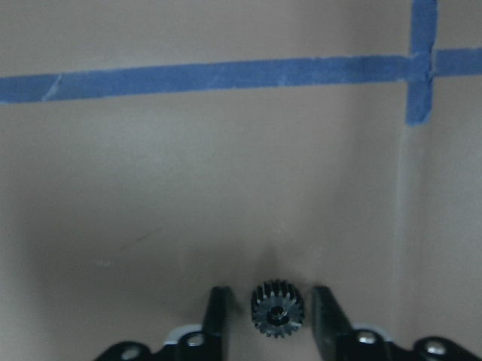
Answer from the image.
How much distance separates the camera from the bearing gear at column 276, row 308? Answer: 13.7 cm
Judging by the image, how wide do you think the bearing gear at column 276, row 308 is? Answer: 2.3 cm
